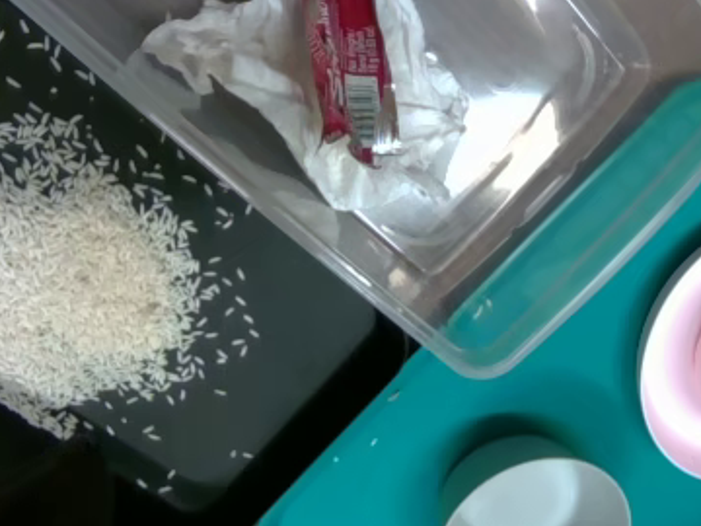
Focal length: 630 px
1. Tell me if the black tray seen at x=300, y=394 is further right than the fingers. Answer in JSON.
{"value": false}
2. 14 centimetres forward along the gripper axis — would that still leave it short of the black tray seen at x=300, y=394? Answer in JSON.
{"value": true}
